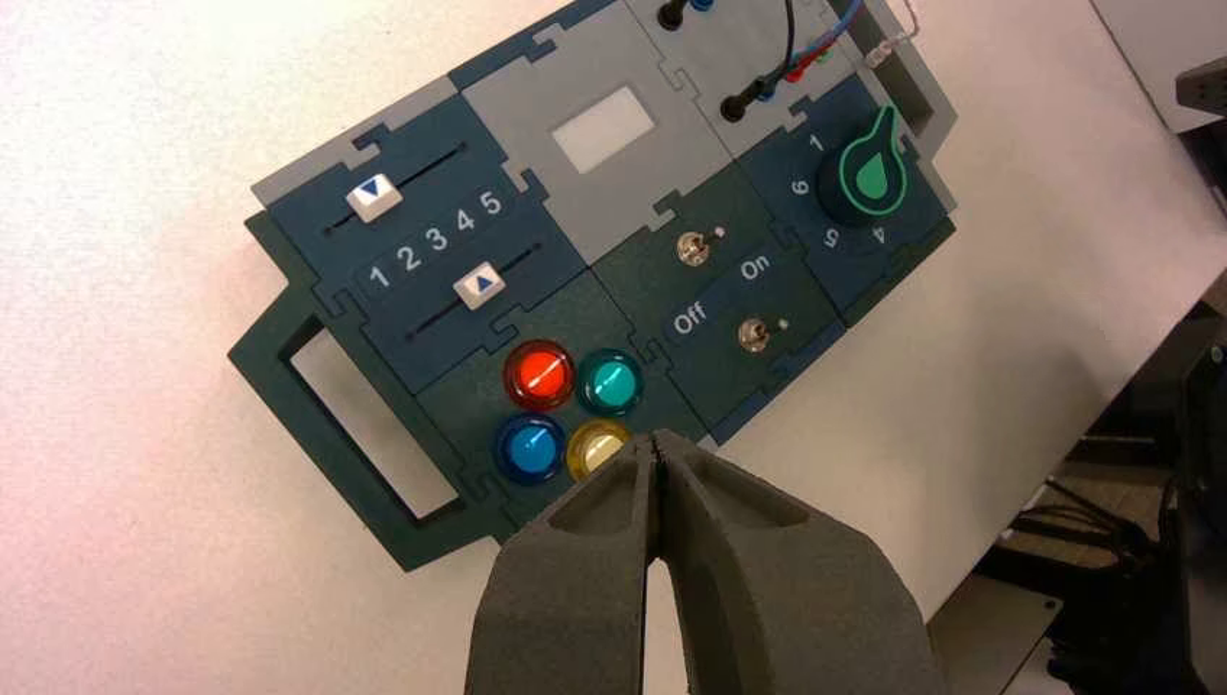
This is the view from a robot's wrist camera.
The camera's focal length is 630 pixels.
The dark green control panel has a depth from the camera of 298 mm.
